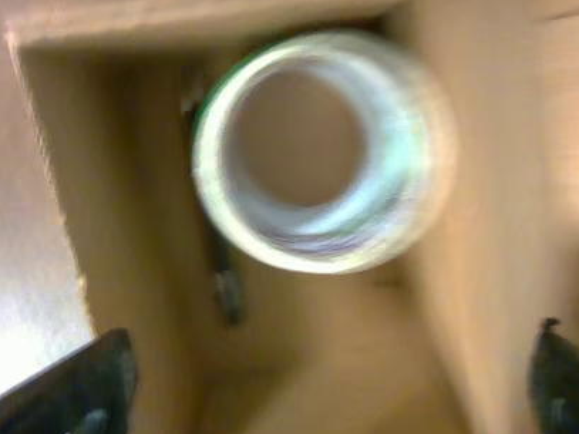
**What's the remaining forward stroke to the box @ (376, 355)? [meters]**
0.139 meters

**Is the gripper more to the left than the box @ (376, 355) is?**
yep

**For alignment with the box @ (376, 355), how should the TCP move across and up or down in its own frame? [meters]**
right by 0.024 meters / down by 0.139 meters

